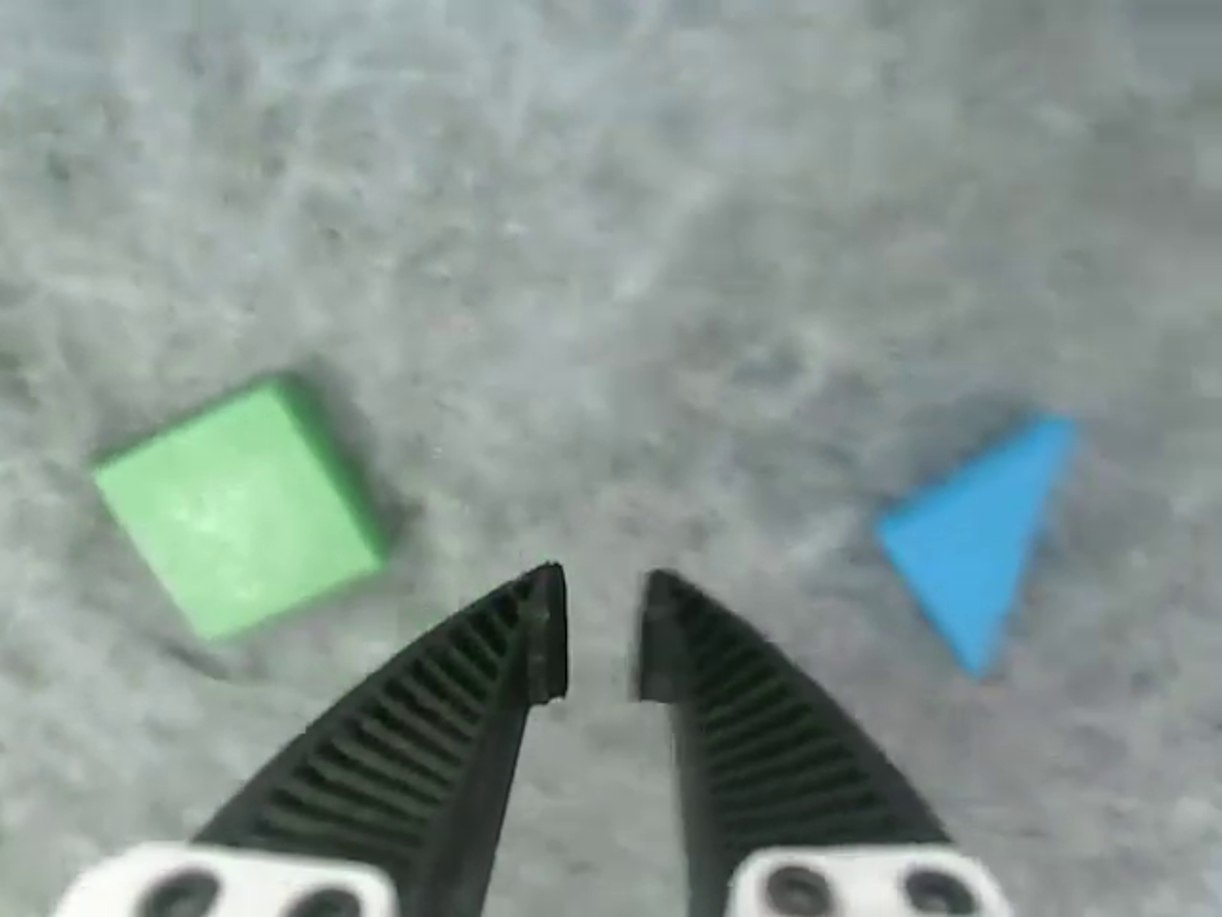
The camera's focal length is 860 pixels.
Query: Looking at the picture, what's the actual width of the green square? Round it.
Result: Roughly 0.04 meters.
Query: What is the true 3D distance from the blue triangle at (974, 537) to the green square at (239, 501)? Round it.
Result: Around 0.12 meters.
